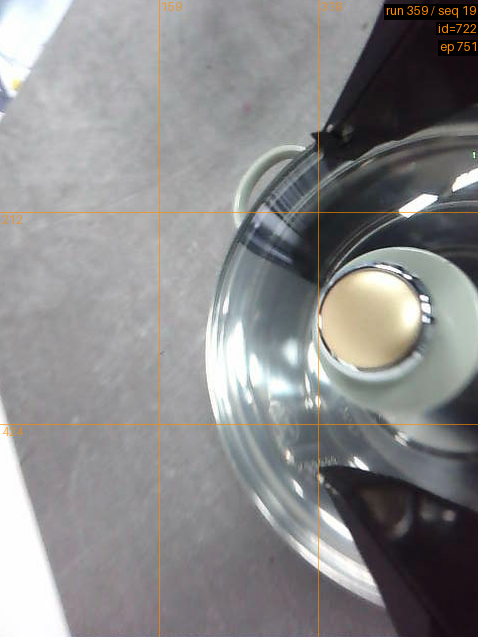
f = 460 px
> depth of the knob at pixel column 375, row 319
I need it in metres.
0.183 m.
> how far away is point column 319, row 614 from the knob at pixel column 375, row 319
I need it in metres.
0.301 m.
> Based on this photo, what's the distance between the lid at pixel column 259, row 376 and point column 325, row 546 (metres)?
0.105 m.
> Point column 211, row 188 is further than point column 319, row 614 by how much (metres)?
0.138 m.
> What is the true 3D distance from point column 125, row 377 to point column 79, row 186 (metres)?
0.297 m.
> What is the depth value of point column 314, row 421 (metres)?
0.301 m.
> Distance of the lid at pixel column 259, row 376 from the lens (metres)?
0.302 m.
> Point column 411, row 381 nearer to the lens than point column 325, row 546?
Yep.
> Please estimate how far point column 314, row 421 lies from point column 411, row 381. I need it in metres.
0.122 m.
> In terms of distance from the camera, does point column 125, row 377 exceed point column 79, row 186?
Nope.
